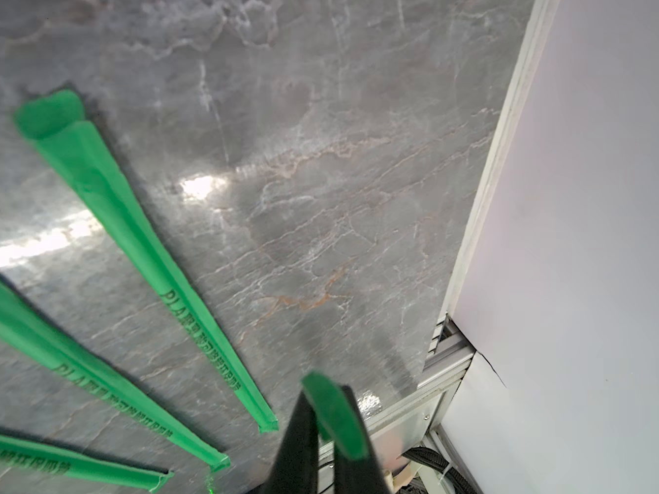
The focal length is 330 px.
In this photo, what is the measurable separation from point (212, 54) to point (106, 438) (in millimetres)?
183

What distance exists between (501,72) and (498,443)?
45.4 centimetres

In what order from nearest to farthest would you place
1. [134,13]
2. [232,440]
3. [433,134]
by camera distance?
1. [134,13]
2. [433,134]
3. [232,440]

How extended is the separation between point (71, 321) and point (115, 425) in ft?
0.26

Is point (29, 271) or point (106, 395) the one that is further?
point (106, 395)

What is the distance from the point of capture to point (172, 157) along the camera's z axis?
0.302 ft

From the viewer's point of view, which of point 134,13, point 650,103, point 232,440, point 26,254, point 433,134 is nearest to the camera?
point 134,13

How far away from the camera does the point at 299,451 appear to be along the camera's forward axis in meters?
0.07

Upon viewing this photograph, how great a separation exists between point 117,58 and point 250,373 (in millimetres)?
162

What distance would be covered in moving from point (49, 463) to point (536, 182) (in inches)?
12.25

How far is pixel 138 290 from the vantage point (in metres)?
0.12

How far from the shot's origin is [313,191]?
0.12m

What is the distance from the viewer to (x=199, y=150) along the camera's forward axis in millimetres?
94

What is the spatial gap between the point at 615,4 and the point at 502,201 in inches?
5.41

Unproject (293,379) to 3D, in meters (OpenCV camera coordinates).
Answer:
(-0.024, 0.080, 0.224)

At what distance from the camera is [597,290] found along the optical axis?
0.749 ft

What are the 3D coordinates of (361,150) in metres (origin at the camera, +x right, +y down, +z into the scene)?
(0.012, -0.034, 0.122)

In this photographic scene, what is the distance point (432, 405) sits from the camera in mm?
465

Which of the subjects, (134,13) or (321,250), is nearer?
(134,13)

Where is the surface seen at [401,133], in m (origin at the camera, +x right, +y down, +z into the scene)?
(0.027, -0.041, 0.124)

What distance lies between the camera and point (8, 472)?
0.508 ft

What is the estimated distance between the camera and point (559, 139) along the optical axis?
0.663ft

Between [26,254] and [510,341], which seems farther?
[510,341]
